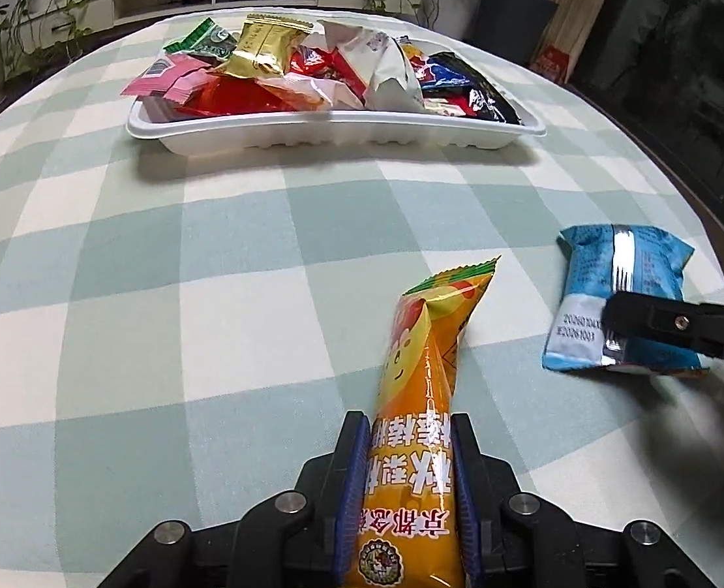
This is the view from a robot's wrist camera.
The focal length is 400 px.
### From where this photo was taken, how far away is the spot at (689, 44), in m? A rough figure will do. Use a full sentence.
The estimated depth of the spot at (689, 44) from the camera is 1.59 meters.

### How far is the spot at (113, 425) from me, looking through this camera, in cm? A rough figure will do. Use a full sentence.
The spot at (113, 425) lies at roughly 11 centimeters from the camera.

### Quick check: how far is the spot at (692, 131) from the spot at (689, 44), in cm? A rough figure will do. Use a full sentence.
Going straight from the spot at (692, 131) to the spot at (689, 44) covers 65 centimeters.

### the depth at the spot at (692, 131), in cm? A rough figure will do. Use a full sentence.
From the lens, the spot at (692, 131) is about 176 centimeters away.

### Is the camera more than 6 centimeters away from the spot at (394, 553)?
yes

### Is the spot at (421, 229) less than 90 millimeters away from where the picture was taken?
no

